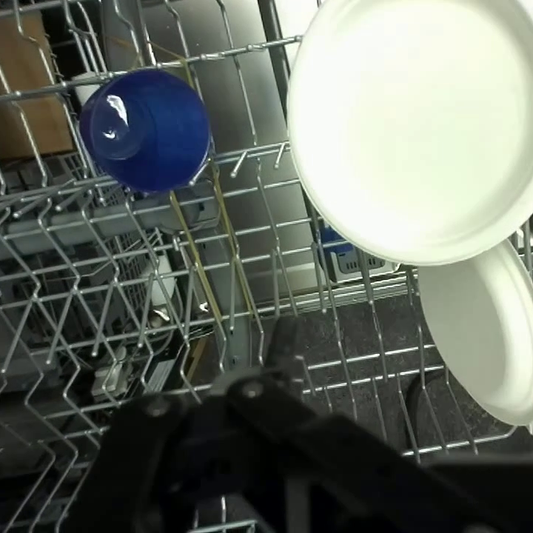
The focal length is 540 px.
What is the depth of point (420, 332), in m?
0.444
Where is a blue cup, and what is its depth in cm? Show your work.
Location: (147, 129)
Edges: (126, 73), (168, 191)
Apparent size = sqrt((168 - 126)^2 + (191 - 73)^2) = 125 px
True size: about 7.6 cm
Depth = focal length * true size / apparent size = 540 * 7.6 / 125 = 32.8 cm
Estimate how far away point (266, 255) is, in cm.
47.4
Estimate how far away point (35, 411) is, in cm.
51.5
